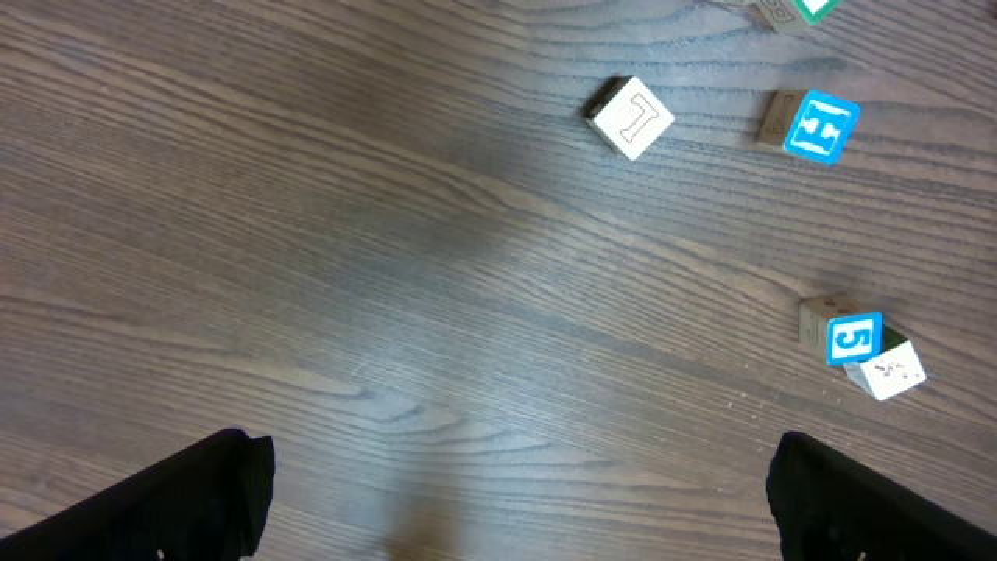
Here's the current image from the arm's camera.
Given the gripper's current pointing direction, how far ahead of the fingertips is the white cube located at 631,117?
About 193 millimetres.
I need to center on the bright blue printed cube located at 812,119. Shift left or right?
Right.
What is the remaining forward travel for the fingers to reach the bright blue printed cube located at 812,119?
About 191 millimetres.
How far must I translate sideways so my jaws align with the white cube located at 631,117?
66 millimetres right.
From the gripper's perspective, how far above or below its aim is the bright blue printed cube located at 812,119?
35 millimetres up.
